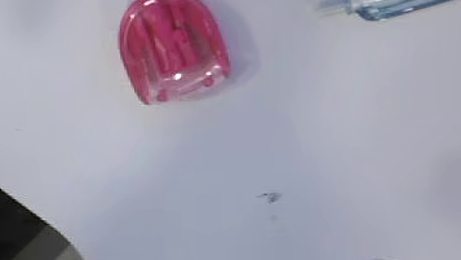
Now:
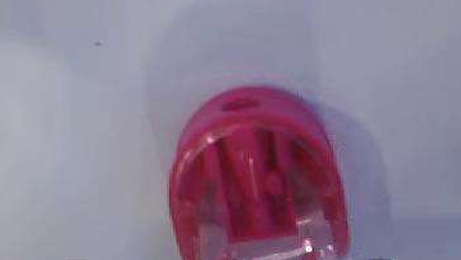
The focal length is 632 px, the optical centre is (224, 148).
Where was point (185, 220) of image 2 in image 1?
[133, 68]
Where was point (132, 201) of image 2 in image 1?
[106, 78]
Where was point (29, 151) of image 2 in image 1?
[40, 57]
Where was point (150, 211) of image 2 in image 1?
[118, 83]
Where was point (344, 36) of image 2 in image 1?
out of view
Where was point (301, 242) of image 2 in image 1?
[203, 70]
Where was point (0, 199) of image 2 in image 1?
[28, 92]
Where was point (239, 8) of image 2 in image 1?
out of view
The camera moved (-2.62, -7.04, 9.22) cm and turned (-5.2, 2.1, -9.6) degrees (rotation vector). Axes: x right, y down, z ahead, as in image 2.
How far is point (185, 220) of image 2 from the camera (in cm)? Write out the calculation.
Same point in image 1: (133, 68)
Lens distortion: small
With the camera's turn undone = (133, 68) rotated by (5.2, -2.1, 9.6) degrees = (127, -8)
Disparity in y = -8 - 220 = -228 px
Pixels from centre = -8 - 148 = -156 px
Depth = (focal length * move down - pixels from centre * move ahead) / disparity = (632 * (-7.04) - (-156) * 9.22) / (-228) = (-4449.28 - (-1438.32)) / (-228) = -3010.96 / (-228) = 13.2 cm
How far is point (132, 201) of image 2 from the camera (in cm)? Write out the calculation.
Same point in image 1: (106, 78)
Lens distortion: small
With the camera's turn undone = (106, 78) rotated by (5.2, -2.1, 9.6) degrees = (98, -3)
Disparity in y = -3 - 201 = -204 px
Pixels from centre = -3 - 148 = -151 px
Depth = (focal length * move down - pixels from centre * move ahead) / disparity = (632 * (-7.04) - (-151) * 9.22) / (-204) = (-4449.28 - (-1392.22)) / (-204) = -3057.06 / (-204) = 15.0 cm
